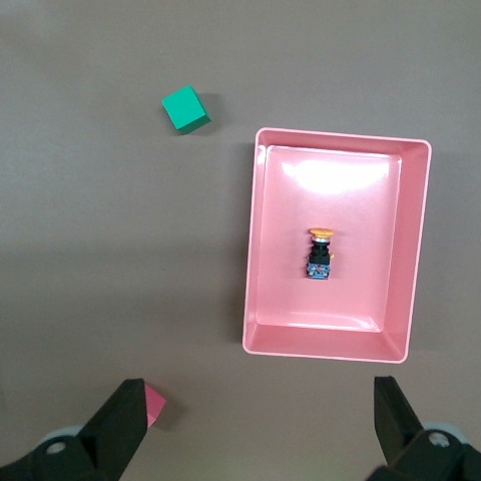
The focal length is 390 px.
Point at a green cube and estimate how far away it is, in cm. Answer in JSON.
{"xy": [184, 107], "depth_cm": 57.1}
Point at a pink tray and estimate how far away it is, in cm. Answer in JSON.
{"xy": [358, 185], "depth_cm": 63.1}
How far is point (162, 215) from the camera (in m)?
0.64
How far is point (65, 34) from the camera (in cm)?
60.3
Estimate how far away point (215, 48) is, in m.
0.61
